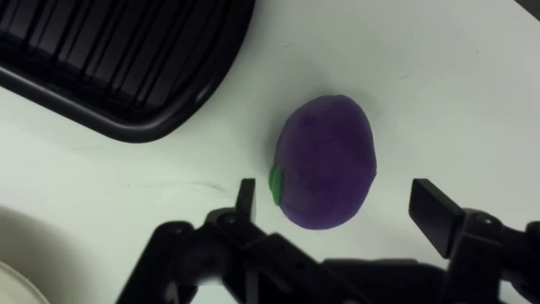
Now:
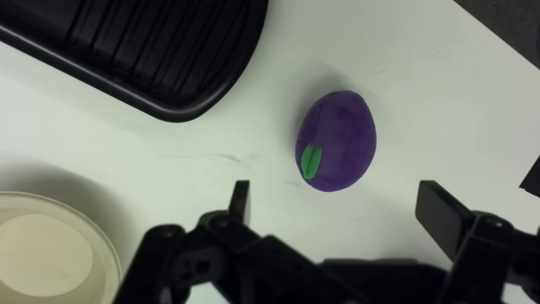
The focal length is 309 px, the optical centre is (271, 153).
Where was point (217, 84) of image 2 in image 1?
[192, 91]
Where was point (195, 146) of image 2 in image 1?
[167, 172]
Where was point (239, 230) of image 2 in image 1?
on the gripper
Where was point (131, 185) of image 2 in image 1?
[83, 222]
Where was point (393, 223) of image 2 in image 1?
hidden
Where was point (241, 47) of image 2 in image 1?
[223, 44]
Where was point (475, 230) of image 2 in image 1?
on the gripper
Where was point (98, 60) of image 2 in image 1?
[34, 61]
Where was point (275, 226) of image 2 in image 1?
hidden
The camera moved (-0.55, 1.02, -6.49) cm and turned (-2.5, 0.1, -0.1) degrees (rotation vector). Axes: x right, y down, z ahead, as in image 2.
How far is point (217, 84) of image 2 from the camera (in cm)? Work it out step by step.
Match in image 1: (192, 91)
Lens distortion: small
Corrected for the turn = (192, 91) rotated by (2.5, -0.1, 0.1) degrees = (191, 77)
Shift in x = 191 - 217 = -26 px
Pixels from centre = 191 - 271 = -80 px
Depth = (focal length * move right - pixels from centre * move ahead) / shift = (309 * (-0.55) - (-80) * (-6.49)) / (-26) = (-169.95 - 519.2) / (-26) = -689.15 / (-26) = 26.5 cm
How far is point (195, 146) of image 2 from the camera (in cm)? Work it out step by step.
Match in image 1: (167, 172)
Lens distortion: small
Corrected for the turn = (167, 172) rotated by (2.5, -0.1, 0.1) degrees = (167, 158)
Shift in x = 167 - 195 = -28 px
Pixels from centre = 167 - 271 = -104 px
Depth = (focal length * move right - pixels from centre * move ahead) / shift = (309 * (-0.55) - (-104) * (-6.49)) / (-28) = (-169.95 - 674.96) / (-28) = -844.91 / (-28) = 30.2 cm
